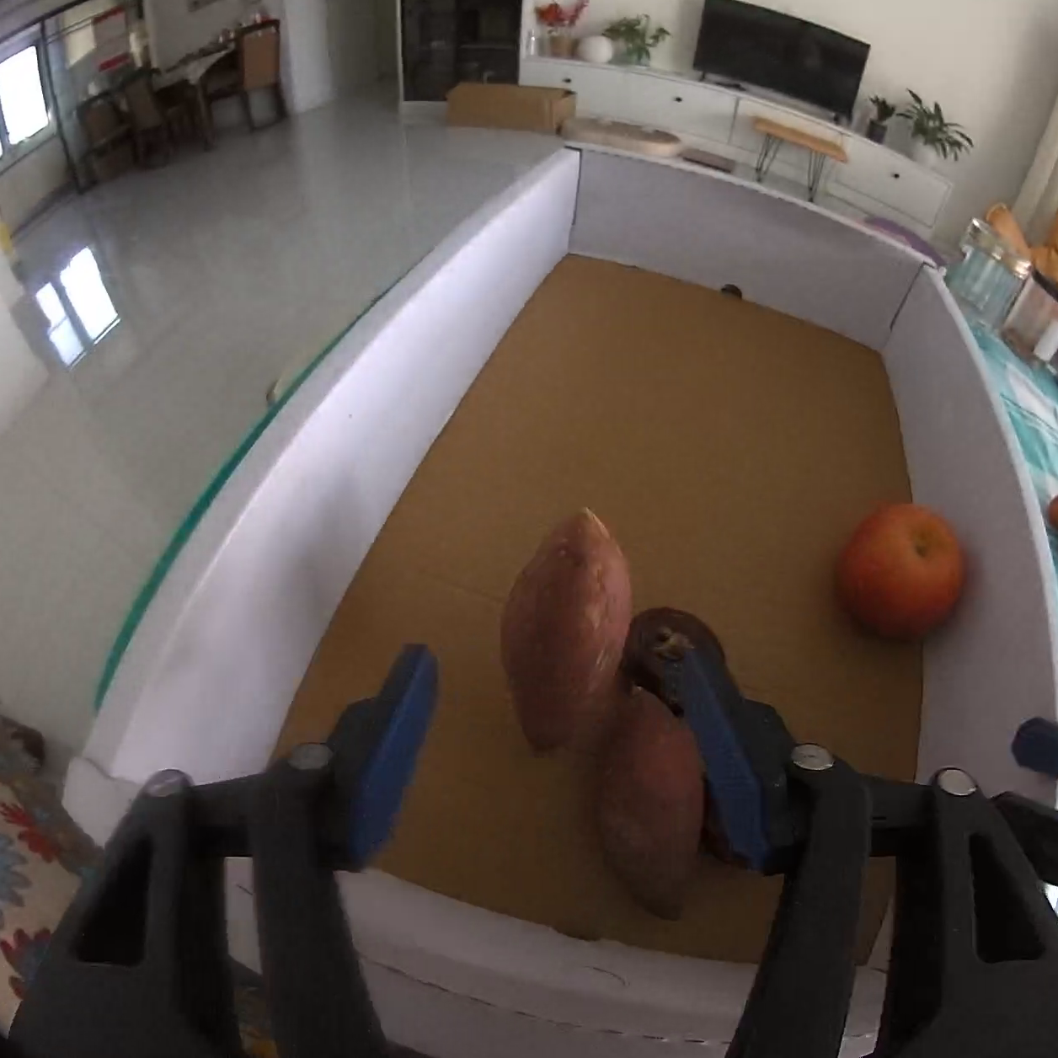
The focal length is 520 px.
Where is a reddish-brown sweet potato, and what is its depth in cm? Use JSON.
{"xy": [569, 607], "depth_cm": 14.4}
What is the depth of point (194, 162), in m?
2.23
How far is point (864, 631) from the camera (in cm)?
22.6
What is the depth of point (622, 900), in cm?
15.8
